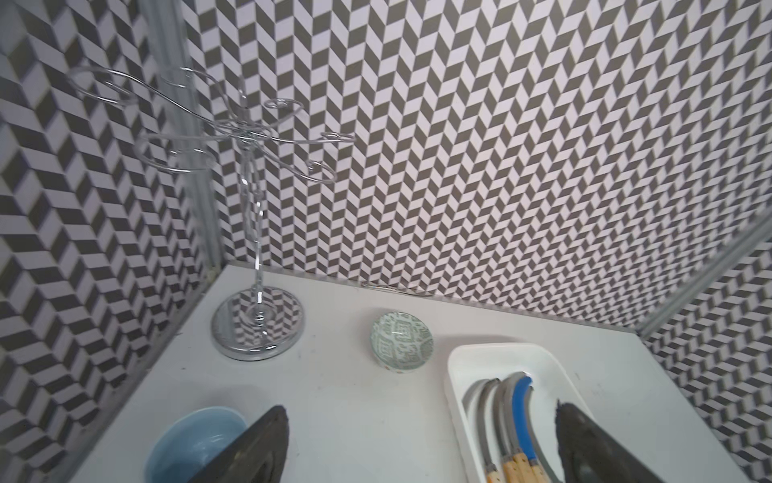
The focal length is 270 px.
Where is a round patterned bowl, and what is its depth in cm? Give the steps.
Pixel: (400, 336)
Endpoints: (374, 354), (427, 328)
Apparent span = sqrt((427 - 374)**2 + (354 - 328)**2) = 59 px
Real span ~ 11.6 cm
Depth = focal length * real span / apparent span = 270 * 11.6 / 59 = 53.1 cm
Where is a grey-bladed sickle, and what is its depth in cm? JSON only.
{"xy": [491, 383], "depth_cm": 53.4}
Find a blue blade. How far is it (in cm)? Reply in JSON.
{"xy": [521, 388], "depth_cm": 54.4}
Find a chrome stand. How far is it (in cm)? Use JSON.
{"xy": [258, 323], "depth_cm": 50.1}
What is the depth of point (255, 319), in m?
0.504
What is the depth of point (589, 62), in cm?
42.3
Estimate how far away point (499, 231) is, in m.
0.615
